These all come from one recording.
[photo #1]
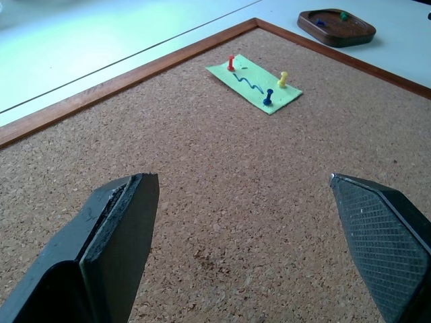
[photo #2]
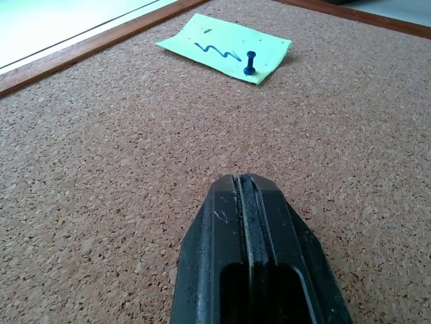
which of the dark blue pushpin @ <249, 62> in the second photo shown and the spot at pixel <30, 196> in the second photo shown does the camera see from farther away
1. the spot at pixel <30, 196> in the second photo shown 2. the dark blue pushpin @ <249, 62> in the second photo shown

2.

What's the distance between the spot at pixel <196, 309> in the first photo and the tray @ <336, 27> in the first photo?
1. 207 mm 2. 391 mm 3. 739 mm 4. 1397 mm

2.

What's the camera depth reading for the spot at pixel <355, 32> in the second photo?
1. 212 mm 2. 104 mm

1.

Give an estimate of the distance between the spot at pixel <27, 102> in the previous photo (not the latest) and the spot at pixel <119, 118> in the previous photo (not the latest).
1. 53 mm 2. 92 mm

2.

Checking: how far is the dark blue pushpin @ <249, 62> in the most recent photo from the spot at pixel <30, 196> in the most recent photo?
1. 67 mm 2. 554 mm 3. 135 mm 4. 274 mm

3.

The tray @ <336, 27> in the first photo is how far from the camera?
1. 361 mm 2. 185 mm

1.

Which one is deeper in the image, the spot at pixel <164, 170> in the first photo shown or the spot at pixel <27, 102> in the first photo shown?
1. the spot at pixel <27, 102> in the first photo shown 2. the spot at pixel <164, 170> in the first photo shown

1.

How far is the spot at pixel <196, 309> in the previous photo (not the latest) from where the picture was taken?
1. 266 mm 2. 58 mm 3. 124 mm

3.

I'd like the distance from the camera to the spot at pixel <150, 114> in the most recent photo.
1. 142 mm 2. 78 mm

1.

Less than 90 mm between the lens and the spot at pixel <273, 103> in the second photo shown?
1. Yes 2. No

2.

